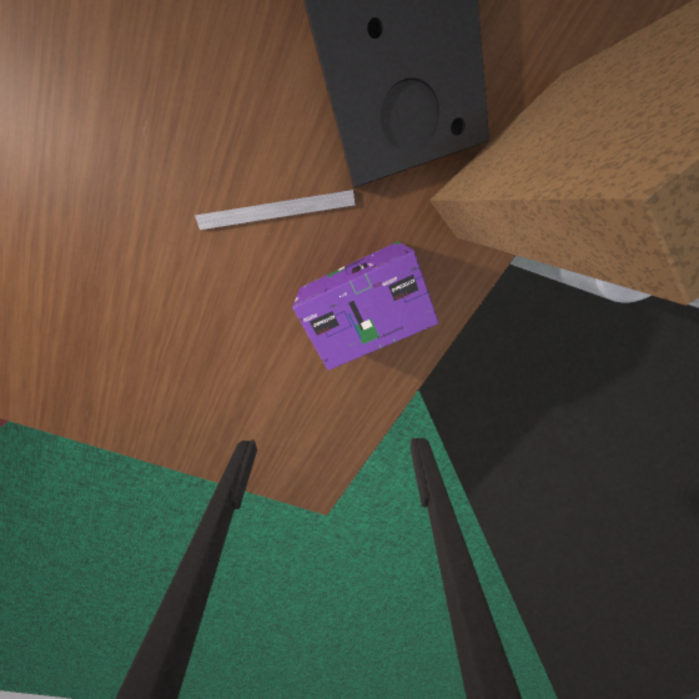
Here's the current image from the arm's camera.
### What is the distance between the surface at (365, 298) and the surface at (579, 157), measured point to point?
approx. 146 mm

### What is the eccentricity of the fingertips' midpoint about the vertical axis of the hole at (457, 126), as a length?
approx. 178 mm

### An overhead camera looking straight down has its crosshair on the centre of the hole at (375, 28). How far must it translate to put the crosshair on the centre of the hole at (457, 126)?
approx. 84 mm

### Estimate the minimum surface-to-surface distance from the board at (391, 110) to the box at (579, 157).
approx. 5 mm

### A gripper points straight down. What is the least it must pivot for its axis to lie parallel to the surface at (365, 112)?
approx. 90 degrees

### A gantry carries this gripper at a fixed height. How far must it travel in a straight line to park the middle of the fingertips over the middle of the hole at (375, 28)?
approx. 205 mm

